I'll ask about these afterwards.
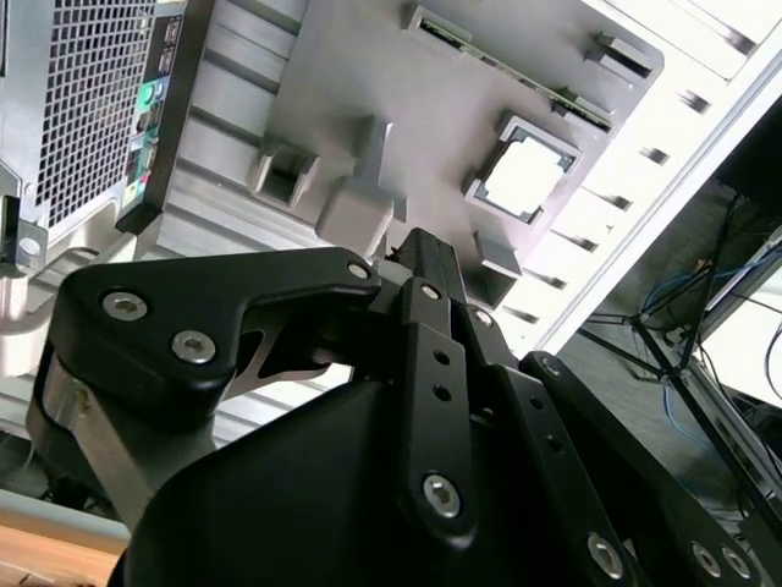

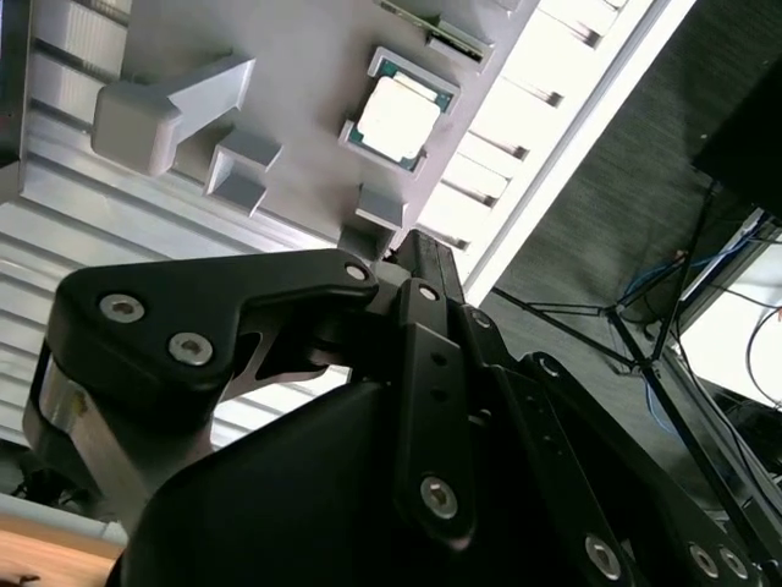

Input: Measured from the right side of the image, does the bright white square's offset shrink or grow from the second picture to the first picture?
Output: shrink
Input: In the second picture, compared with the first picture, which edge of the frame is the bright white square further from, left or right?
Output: right
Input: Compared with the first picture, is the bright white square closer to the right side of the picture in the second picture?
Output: no
